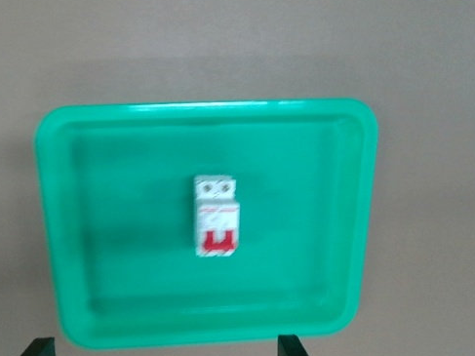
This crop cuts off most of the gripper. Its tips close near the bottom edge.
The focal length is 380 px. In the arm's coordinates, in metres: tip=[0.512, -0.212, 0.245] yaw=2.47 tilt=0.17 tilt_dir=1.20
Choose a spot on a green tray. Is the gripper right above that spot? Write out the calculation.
Green tray: pixel (118, 165)
Going straight down, the gripper lands at: (167, 197)
Offset right in the picture ≈ -0.049 m
Offset up in the picture ≈ 0.036 m
Picture right, in the arm's axes = (cos(yaw), sin(yaw)) = (cos(2.47), sin(2.47)) = (-0.783, 0.622)
Picture up, in the arm's axes = (-sin(yaw), cos(yaw)) = (-0.622, -0.783)
Move = offset right × picture right + offset up × picture up = -0.049 × (-0.783, 0.622) + 0.036 × (-0.622, -0.783) = (0.016, -0.059) m
Goal = tip + move = (0.512, -0.212) + (0.016, -0.059) = (0.528, -0.271) m
Distance to move = √(0.016² + (-0.059)²) = 0.061 m
Lined up (within 0.02 m)? 0.061 ≥ 0.02, so no
